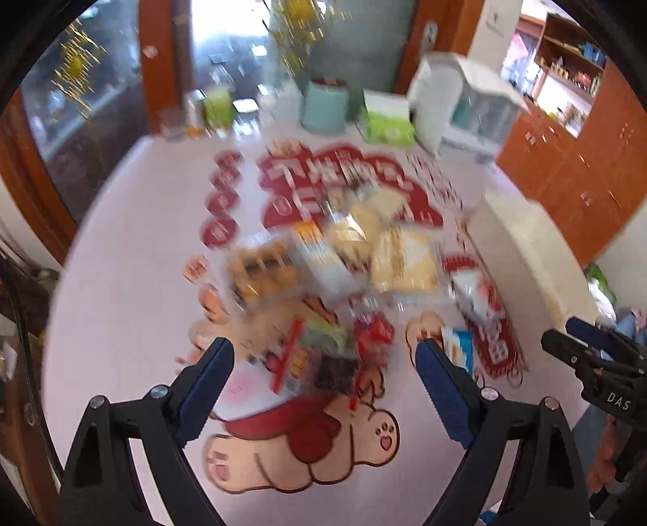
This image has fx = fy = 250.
Query: If I drew a straight line from the surface at <320, 330> to the surface at <183, 150>, how long would it be (cm)? Number only.
Result: 50.1
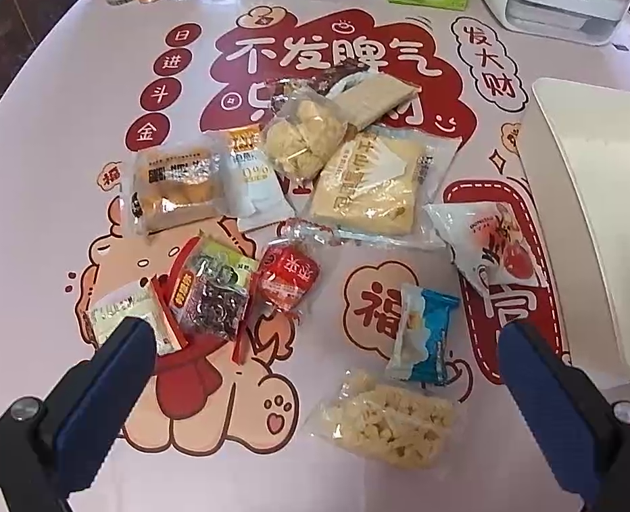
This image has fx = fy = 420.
Query: If I drew a straight line from the surface at <459, 239> to the surface at <370, 507>, how long would it be (cm)? Number only.
Result: 22.5
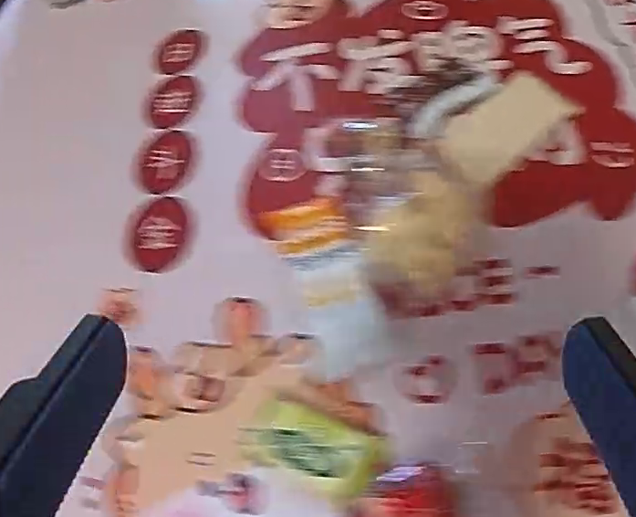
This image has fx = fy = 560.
Query: If I drew a straight line from the surface at <589, 131> to the surface at <385, 439>, how long would it be (cm)? Number only.
Result: 27.3
